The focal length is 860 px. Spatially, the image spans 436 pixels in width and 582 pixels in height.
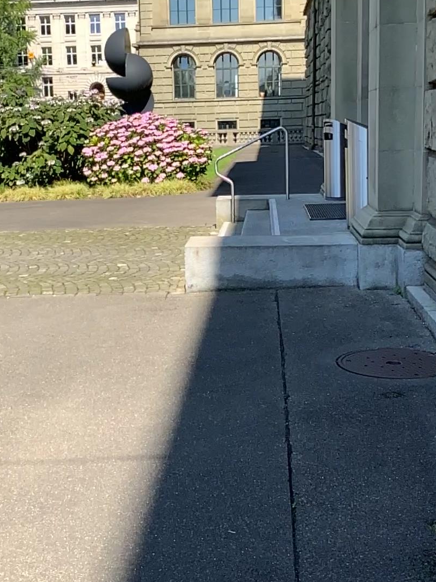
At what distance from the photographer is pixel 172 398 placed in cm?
472

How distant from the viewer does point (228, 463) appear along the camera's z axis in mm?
3823

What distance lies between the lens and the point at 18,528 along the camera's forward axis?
128 inches

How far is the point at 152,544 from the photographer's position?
3130 millimetres

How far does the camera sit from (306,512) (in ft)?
10.9

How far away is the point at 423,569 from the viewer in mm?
2915

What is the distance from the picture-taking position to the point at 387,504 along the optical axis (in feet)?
11.1

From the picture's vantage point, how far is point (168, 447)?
404 centimetres
